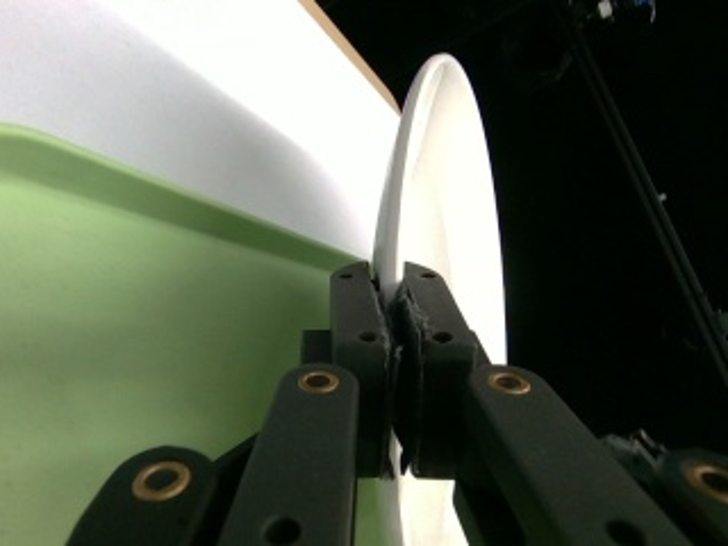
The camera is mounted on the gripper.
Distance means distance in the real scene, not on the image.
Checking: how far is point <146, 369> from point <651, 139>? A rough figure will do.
Approx. 1450 mm.

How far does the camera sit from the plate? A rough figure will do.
Approx. 242 mm.

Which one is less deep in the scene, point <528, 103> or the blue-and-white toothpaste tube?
I can't spot any blue-and-white toothpaste tube.

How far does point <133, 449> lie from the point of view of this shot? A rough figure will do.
Approx. 129 mm.

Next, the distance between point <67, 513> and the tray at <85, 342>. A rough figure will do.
Approx. 41 mm.

